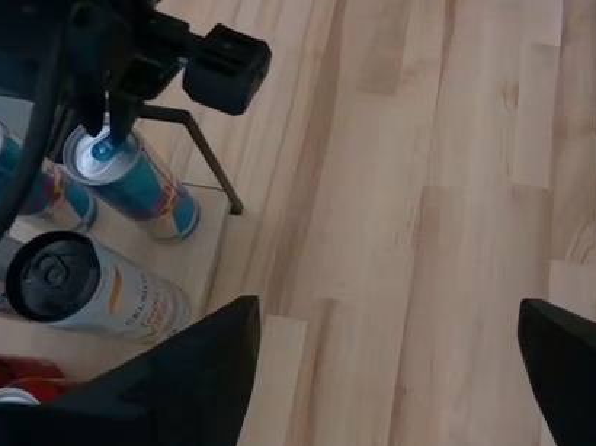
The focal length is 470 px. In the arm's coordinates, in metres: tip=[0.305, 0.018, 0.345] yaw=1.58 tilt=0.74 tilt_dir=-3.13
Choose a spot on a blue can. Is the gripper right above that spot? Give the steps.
Blue can: at (121, 170)
Where the gripper would land: (370, 407)
Gap right in the picture ≈ -0.170 m
Gap up in the picture ≈ 0.138 m
Picture right, in the arm's axes = (cos(yaw), sin(yaw)) = (cos(1.58), sin(1.58)) = (-0.009, 1.000)
Picture up, in the arm's axes = (-sin(yaw), cos(yaw)) = (-1.000, -0.009)
Move = gap right × picture right + gap up × picture up = -0.170 × (-0.009, 1.000) + 0.138 × (-1.000, -0.009) = (-0.136, -0.171) m
Target = tip + move = (0.305, 0.018) + (-0.136, -0.171) = (0.169, -0.153) m
Distance to move = √((-0.136)² + (-0.171)²) = 0.218 m
Lined up (within 0.02 m)? 0.218 ≥ 0.02, so no
